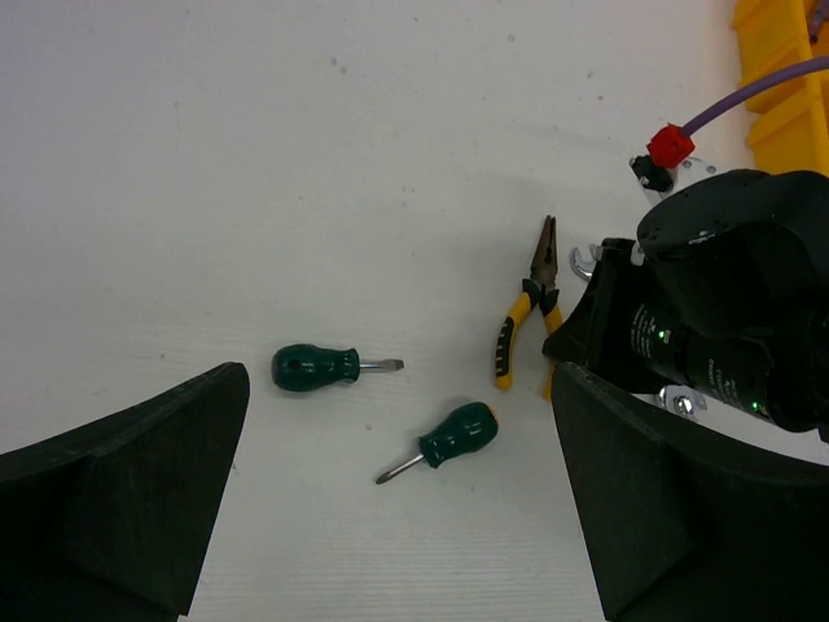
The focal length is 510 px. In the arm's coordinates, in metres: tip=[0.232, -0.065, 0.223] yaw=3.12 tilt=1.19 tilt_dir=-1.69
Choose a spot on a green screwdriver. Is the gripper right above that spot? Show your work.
Green screwdriver: pixel (303, 368)
Where the gripper would land: (334, 431)
Offset right in the image ≈ -0.025 m
Offset up in the image ≈ 0.038 m
Image right, in the arm's axes = (cos(yaw), sin(yaw)) = (cos(3.12), sin(3.12)) = (-1.000, 0.022)
Image up, in the arm's axes = (-sin(yaw), cos(yaw)) = (-0.022, -1.000)
Move = offset right * image right + offset up * image up = -0.025 * (-1.000, 0.022) + 0.038 * (-0.022, -1.000) = (0.024, -0.039) m
Target = tip + move = (0.232, -0.065) + (0.024, -0.039) = (0.256, -0.104) m
Distance to move = sqrt(0.024^2 + (-0.039)^2) = 0.046 m
Lined up (within 0.02 m)? 0.046 >= 0.02, so no
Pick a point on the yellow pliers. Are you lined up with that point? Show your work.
Yellow pliers: pixel (539, 290)
Where the gripper would land: (334, 431)
Offset right in the image ≈ 0.164 m
Offset up in the image ≈ 0.118 m
Image right, in the arm's axes = (cos(yaw), sin(yaw)) = (cos(3.12), sin(3.12)) = (-1.000, 0.022)
Image up, in the arm's axes = (-sin(yaw), cos(yaw)) = (-0.022, -1.000)
Move = offset right * image right + offset up * image up = 0.164 * (-1.000, 0.022) + 0.118 * (-0.022, -1.000) = (-0.167, -0.114) m
Target = tip + move = (0.232, -0.065) + (-0.167, -0.114) = (0.065, -0.179) m
Distance to move = sqrt((-0.167)^2 + (-0.114)^2) = 0.202 m
Lined up (within 0.02 m)? 0.202 >= 0.02, so no
